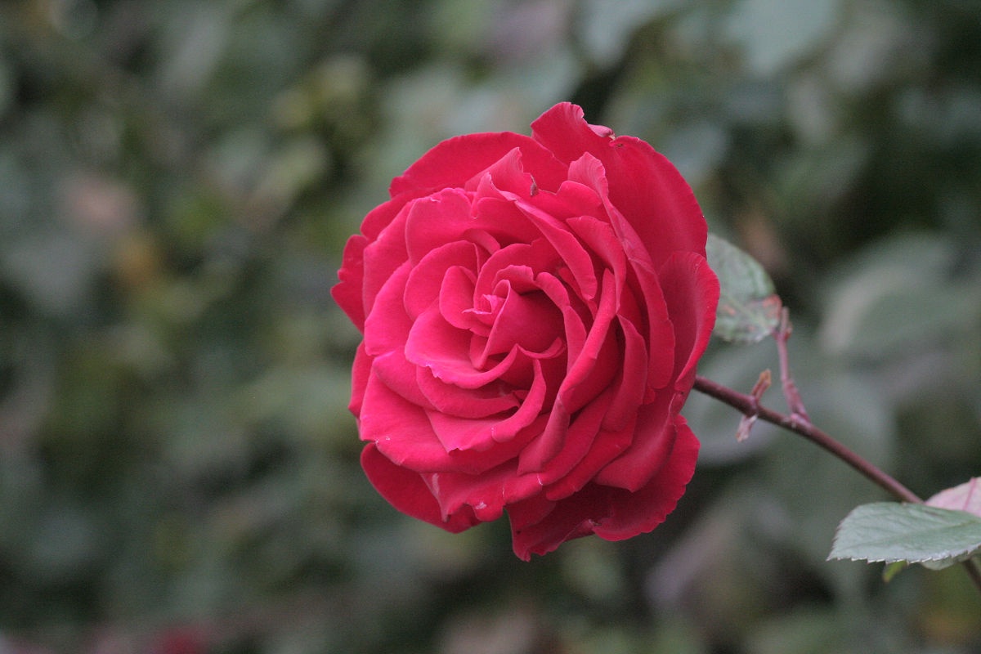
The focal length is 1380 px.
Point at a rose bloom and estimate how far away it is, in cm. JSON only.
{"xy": [533, 334], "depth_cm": 28.0}
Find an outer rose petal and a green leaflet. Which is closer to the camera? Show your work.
Outer rose petal: at (606, 506), depth ≈ 27.6 cm
Green leaflet: at (741, 294), depth ≈ 32.3 cm
Depths: 27.6 < 32.3
Closer: outer rose petal
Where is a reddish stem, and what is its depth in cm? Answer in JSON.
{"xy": [804, 432], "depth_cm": 28.7}
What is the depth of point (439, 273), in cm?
29.0
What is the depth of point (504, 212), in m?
0.282
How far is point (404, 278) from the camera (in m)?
0.292
